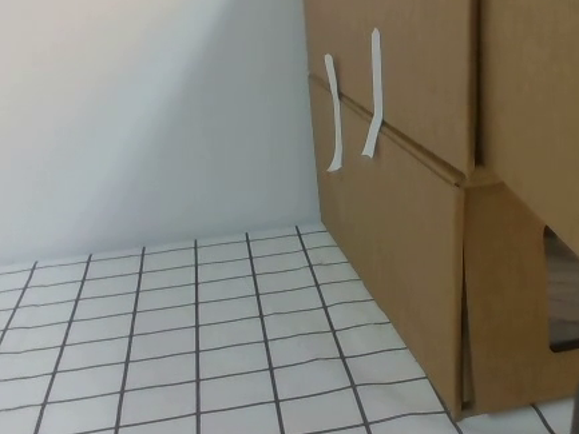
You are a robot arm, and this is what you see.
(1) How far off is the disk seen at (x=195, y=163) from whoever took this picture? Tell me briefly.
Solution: This photo doesn't show any disk.
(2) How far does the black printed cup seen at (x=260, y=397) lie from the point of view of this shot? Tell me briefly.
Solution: I don't see the black printed cup anywhere in the frame.
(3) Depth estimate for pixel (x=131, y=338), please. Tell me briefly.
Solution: 65 cm or so.
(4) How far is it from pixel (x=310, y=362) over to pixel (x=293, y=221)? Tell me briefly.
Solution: Just about 29 cm.
